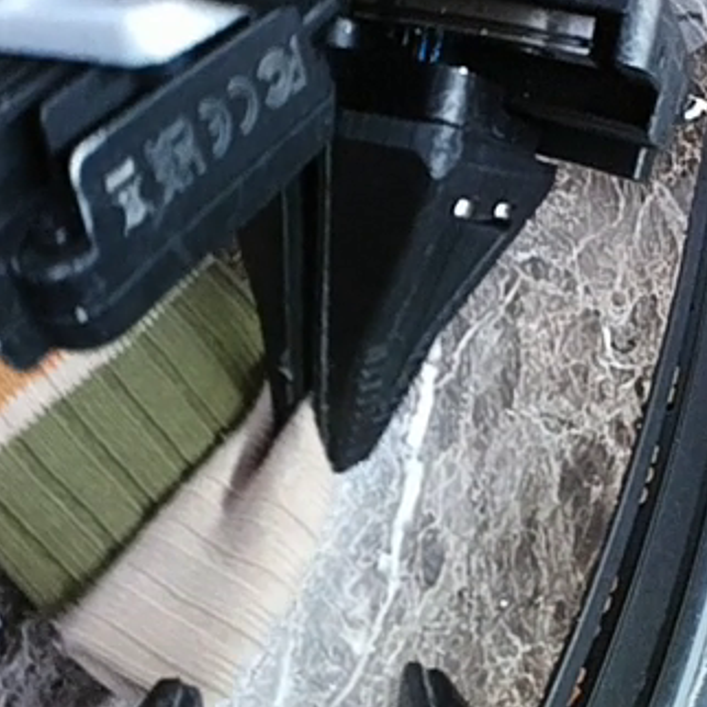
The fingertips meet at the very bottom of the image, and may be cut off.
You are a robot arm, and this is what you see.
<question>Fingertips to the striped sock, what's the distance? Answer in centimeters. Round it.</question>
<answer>Around 7 cm</answer>
